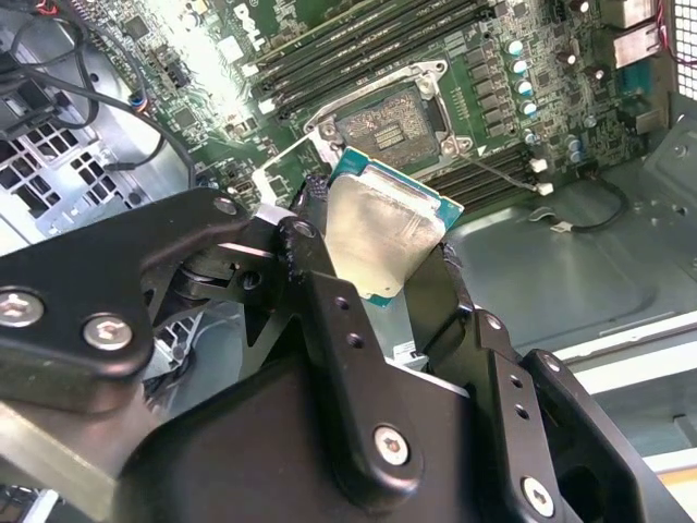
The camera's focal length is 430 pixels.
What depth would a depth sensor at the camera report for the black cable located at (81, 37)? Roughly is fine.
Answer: 27 cm
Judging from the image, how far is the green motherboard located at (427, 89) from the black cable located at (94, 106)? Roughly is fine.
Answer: 22 cm
